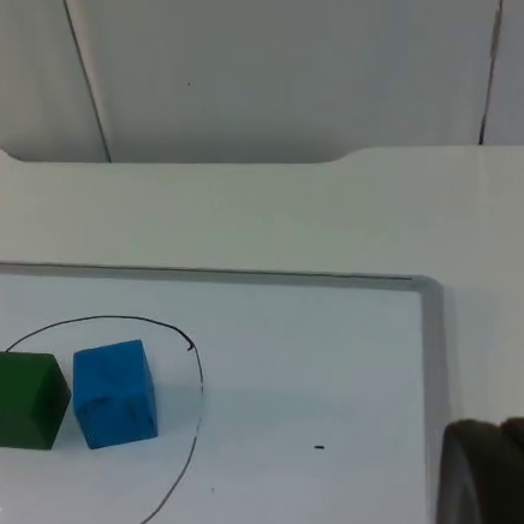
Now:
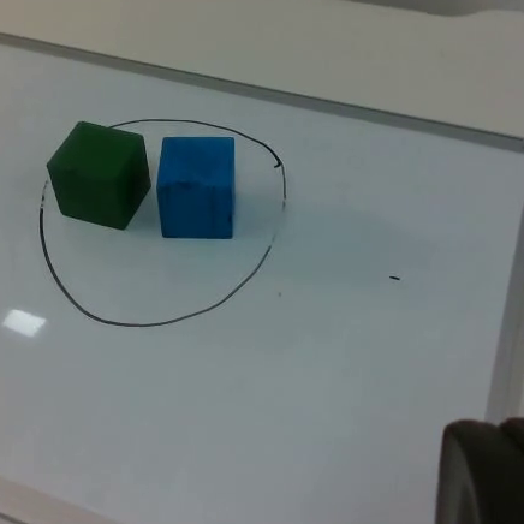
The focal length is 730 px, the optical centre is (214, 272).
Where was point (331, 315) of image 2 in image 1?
[265, 501]
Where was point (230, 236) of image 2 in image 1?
[155, 434]
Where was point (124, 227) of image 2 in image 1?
[49, 447]
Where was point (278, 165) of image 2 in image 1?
[191, 347]
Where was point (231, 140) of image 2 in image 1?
[139, 342]
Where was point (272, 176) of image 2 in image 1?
[186, 360]
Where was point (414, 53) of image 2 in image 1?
[298, 208]
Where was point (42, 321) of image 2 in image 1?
out of view
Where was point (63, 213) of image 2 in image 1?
out of view
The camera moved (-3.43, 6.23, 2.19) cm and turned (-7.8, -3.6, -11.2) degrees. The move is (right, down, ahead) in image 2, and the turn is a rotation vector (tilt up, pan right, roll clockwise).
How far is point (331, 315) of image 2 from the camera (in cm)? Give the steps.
Match in image 1: (265, 501)
Lens distortion: small
Corrected for the turn = (265, 501) rotated by (7.8, 3.6, 11.2) degrees = (274, 407)
Disparity in y = 407 − 315 = 92 px
Pixels from centre = 407 − 272 = 135 px
Depth = (focal length × move down − pixels from centre × move ahead) / disparity = (730 × 6.23 − 135 × 2.19) / 92 = (4547.9 − 295.65) / 92 = 4252.25 / 92 = 46.2 cm
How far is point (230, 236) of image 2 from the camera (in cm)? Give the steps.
Match in image 1: (155, 434)
Lens distortion: small
Corrected for the turn = (155, 434) rotated by (7.8, 3.6, 11.2) degrees = (181, 323)
Disparity in y = 323 − 236 = 87 px
Pixels from centre = 323 − 272 = 51 px
Depth = (focal length × move down − pixels from centre × move ahead) / disparity = (730 × 6.23 − 51 × 2.19) / 87 = (4547.9 − 111.69) / 87 = 4436.21 / 87 = 51.0 cm
